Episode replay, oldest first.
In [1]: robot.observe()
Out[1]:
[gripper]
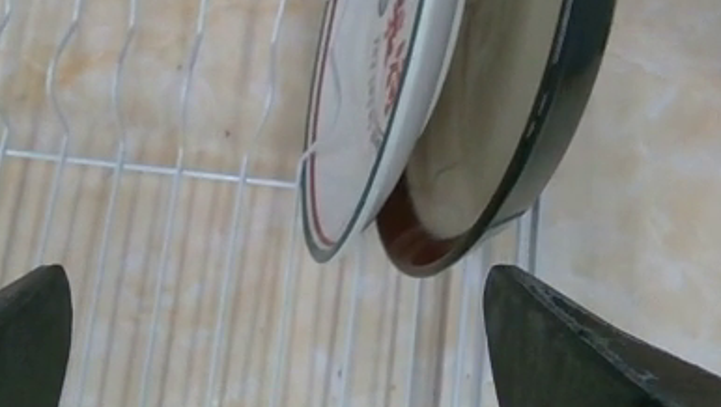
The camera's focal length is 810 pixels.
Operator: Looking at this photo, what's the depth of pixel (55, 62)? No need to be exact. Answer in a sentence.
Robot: Pixel (55, 62) appears at a camera distance of 16 inches.
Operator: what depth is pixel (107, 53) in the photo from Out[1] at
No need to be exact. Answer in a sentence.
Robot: The camera is separated from pixel (107, 53) in the photo from Out[1] by 17 inches.
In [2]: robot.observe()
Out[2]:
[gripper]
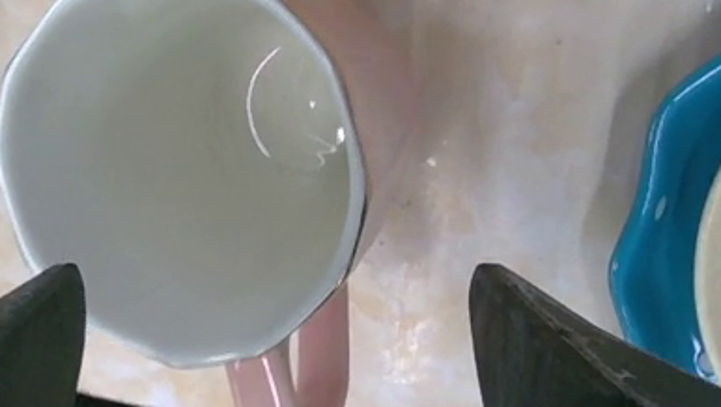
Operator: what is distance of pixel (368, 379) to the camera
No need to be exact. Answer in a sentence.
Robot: Looking through the camera, pixel (368, 379) is about 11 inches away.
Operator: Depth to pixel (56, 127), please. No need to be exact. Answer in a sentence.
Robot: The estimated depth of pixel (56, 127) from the camera is 7 inches.
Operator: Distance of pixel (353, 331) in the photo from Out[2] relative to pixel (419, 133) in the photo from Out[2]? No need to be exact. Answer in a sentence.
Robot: Pixel (419, 133) in the photo from Out[2] and pixel (353, 331) in the photo from Out[2] are 3 inches apart.
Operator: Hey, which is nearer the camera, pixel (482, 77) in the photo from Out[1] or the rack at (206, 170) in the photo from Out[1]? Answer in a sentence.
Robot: Of the rack at (206, 170) in the photo from Out[1] and pixel (482, 77) in the photo from Out[1], the one nearer the lens is pixel (482, 77) in the photo from Out[1].
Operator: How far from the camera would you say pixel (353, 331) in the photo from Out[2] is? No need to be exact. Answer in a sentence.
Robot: The camera is separated from pixel (353, 331) in the photo from Out[2] by 11 inches.
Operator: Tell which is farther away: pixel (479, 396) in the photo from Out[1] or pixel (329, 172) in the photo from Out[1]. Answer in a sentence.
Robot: Seen from the camera, of pixel (479, 396) in the photo from Out[1] and pixel (329, 172) in the photo from Out[1] the further one is pixel (479, 396) in the photo from Out[1].
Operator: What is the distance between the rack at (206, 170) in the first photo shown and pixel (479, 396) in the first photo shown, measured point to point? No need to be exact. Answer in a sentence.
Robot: A straight line from the rack at (206, 170) in the first photo shown to pixel (479, 396) in the first photo shown would be 7 inches long.
